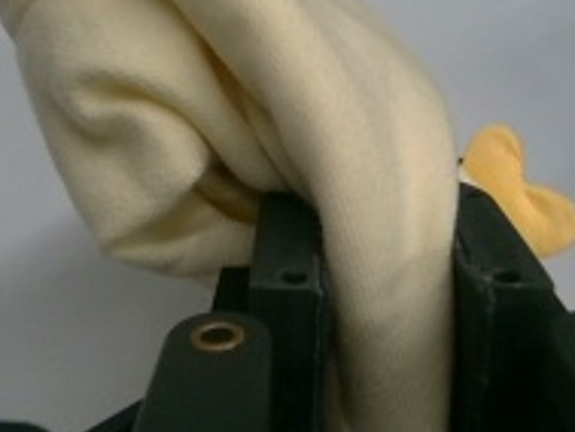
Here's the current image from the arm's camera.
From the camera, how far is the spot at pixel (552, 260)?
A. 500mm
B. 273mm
B.
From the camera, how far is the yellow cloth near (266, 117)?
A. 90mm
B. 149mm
A.
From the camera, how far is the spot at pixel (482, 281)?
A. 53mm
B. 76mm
B.
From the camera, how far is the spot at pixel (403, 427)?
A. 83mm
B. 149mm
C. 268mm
A.
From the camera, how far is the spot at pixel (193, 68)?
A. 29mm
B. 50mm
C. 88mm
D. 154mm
C.
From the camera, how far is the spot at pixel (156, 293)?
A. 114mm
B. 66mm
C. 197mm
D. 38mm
C.
